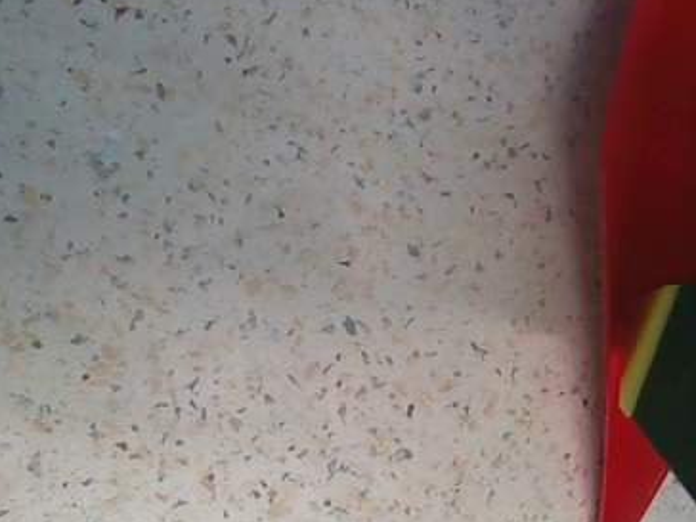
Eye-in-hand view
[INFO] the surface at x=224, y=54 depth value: 17.4 cm
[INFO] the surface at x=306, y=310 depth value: 18.5 cm
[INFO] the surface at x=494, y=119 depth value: 20.9 cm
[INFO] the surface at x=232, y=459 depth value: 17.7 cm
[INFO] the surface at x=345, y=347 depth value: 19.0 cm
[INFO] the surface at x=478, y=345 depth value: 20.8 cm
